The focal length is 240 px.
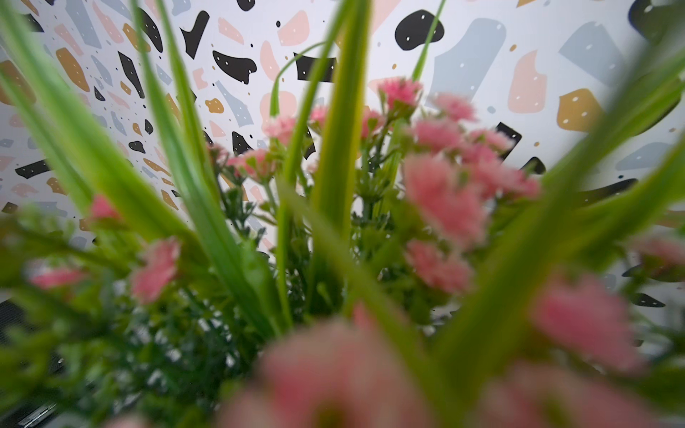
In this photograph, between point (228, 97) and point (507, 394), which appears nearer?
point (507, 394)

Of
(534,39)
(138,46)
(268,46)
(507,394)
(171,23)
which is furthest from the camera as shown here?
(138,46)

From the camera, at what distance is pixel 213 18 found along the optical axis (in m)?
0.26

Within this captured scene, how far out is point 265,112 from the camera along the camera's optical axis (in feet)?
1.02

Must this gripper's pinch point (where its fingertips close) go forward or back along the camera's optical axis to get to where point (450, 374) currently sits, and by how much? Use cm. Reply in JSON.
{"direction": "back", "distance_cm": 3.8}

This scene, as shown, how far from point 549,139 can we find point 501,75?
68 mm

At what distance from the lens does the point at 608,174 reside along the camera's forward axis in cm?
20.5

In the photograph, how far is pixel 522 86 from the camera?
194 mm

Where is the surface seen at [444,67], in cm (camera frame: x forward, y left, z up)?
(20.8, -9.3, 11.6)

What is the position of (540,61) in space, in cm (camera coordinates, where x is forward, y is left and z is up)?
(18.2, -15.4, 10.6)

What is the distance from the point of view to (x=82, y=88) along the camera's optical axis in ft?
1.41

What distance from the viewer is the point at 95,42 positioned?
0.35m

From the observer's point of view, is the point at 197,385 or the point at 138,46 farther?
the point at 138,46

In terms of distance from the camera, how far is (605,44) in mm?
164

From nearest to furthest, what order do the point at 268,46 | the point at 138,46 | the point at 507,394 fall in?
the point at 507,394, the point at 268,46, the point at 138,46

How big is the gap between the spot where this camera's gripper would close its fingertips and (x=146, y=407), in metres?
0.06

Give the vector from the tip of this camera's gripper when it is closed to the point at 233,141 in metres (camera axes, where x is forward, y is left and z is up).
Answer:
(0.268, 0.157, 0.150)

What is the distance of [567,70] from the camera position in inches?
7.04

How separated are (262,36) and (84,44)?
326mm

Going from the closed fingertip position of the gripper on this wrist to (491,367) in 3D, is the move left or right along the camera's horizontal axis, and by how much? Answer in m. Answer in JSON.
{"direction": "right", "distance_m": 0.036}

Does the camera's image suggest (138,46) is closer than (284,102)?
No

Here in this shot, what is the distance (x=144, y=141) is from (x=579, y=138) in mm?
626

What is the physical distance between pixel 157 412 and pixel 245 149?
1.124 ft

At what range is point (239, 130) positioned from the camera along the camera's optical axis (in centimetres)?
34.5

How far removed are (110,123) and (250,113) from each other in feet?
1.17

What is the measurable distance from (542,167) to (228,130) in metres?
0.38

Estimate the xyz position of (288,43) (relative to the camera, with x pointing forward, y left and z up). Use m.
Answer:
(0.248, 0.050, 0.162)
